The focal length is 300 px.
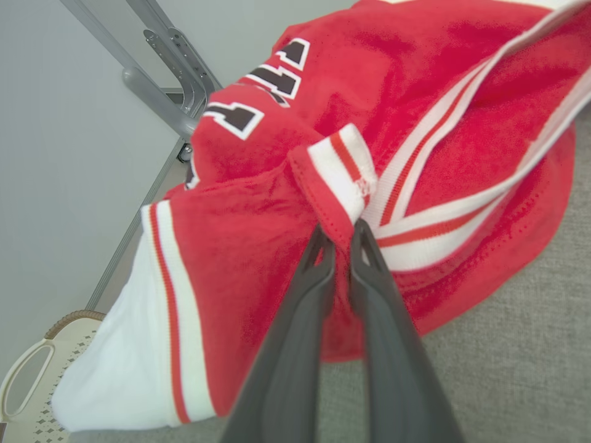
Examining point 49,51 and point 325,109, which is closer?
point 325,109

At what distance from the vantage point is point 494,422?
80 mm

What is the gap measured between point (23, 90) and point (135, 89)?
0.16 metres

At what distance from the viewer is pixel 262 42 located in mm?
491

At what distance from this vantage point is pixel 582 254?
0.09 meters

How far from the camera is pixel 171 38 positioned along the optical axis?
0.53m

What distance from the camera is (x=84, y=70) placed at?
44.0 cm

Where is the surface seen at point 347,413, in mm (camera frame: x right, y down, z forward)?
(17, 62, 98)

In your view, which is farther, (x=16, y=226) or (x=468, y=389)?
(x=16, y=226)

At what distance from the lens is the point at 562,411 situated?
0.07 metres

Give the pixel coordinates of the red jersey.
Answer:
[450,80]

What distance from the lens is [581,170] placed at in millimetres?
99

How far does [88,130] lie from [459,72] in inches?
19.74

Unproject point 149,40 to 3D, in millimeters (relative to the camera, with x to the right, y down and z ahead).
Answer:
(-248, -308, 524)

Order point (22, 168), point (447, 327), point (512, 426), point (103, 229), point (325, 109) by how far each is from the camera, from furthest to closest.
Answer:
point (103, 229) → point (22, 168) → point (325, 109) → point (447, 327) → point (512, 426)

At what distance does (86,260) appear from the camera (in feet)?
1.58

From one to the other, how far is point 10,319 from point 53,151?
0.22 meters
